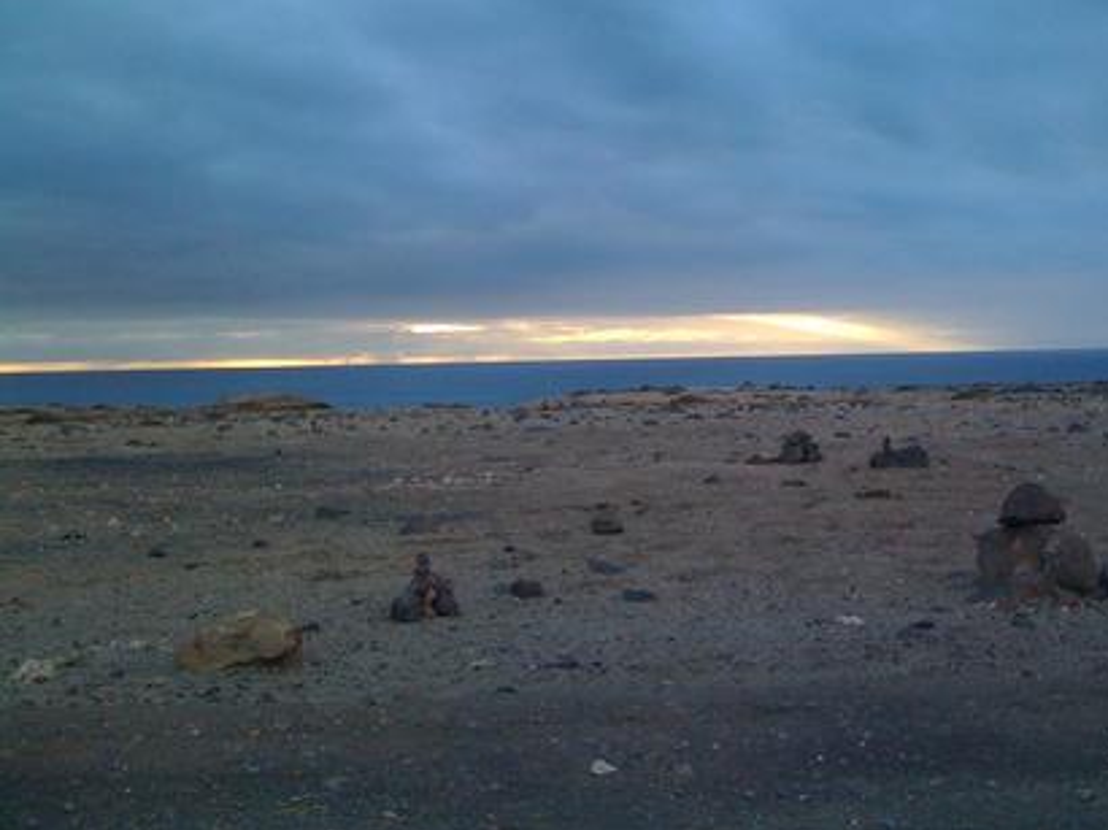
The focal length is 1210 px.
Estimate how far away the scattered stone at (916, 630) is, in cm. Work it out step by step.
Edges: (897, 633), (935, 626)
Actual span ≈ 35.5 cm
Apparent span = √((935 - 897)² + (633 - 626)²) = 39 px
Distance from the camera = focal length · actual span / apparent span = 1210 · 35.5 / 39 = 1101.4 cm
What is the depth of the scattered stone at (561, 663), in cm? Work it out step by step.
Edges: (541, 664), (581, 664)
Actual span ≈ 33.5 cm
Apparent span = 581 - 541 = 40 px
Distance from the camera = focal length · actual span / apparent span = 1210 · 33.5 / 40 = 1013.4 cm
